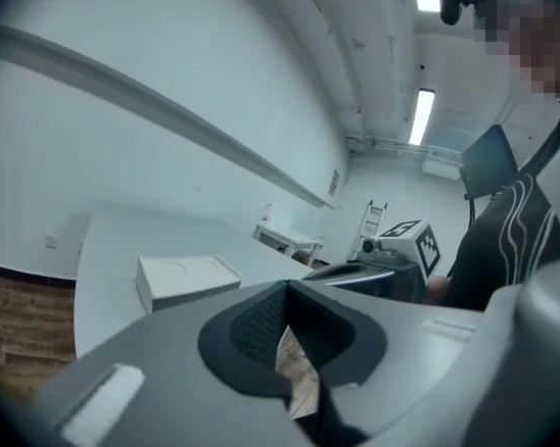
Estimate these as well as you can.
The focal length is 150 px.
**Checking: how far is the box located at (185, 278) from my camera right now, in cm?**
32.6 centimeters

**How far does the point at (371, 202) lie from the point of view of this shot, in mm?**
3149 millimeters

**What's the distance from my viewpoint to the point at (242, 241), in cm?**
102.9 centimeters

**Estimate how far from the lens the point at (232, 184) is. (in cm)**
144.1 centimeters

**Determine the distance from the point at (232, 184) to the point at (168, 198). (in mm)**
599 millimeters

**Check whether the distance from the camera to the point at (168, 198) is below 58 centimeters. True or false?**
False

